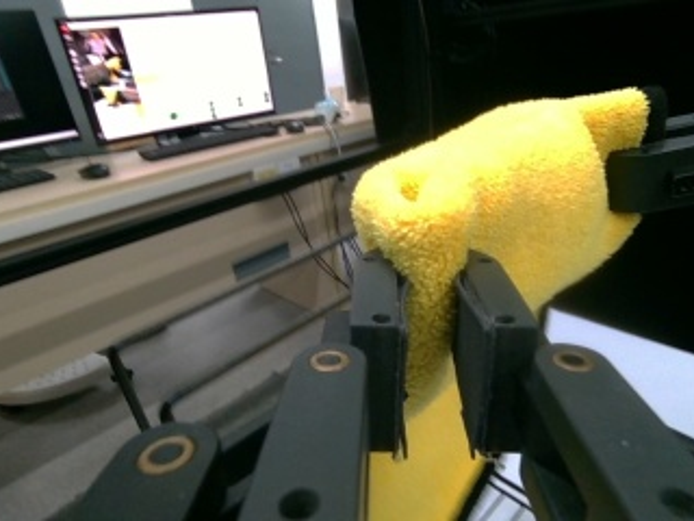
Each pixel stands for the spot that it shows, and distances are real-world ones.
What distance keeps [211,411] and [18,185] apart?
2.704 ft

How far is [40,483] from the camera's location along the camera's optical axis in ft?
4.391

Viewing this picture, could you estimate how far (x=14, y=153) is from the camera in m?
1.416

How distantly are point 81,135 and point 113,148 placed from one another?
0.364ft

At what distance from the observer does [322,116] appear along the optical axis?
1782mm

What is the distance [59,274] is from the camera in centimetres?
120.4

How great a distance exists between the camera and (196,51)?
5.174 ft

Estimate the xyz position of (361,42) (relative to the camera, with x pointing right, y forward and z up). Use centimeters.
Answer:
(3.9, 126.4, 58.7)

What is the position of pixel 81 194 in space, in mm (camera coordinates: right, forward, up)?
(-640, 1172, 160)

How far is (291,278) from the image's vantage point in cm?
203.0

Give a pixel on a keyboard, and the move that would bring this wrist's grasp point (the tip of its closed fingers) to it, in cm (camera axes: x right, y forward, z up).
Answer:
(207, 137), offset (-47.9, 148.0, 41.5)

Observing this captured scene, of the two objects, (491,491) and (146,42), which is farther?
(146,42)

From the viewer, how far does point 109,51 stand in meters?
1.439

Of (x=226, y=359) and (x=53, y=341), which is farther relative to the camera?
(x=226, y=359)

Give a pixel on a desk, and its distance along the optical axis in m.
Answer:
[79,205], 1.144 m

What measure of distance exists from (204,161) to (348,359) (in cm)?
138.2

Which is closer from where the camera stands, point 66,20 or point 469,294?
point 469,294

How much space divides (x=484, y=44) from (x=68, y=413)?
5.710 feet

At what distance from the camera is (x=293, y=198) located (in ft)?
5.259
